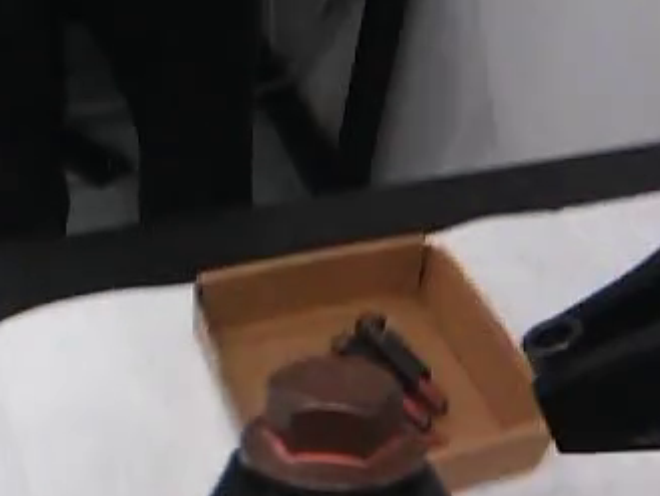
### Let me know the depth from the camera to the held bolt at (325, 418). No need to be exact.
About 10 cm

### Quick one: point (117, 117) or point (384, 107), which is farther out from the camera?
Point (117, 117)

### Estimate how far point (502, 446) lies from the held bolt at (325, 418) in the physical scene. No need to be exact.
About 43 cm

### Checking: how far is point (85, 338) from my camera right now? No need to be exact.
About 57 cm

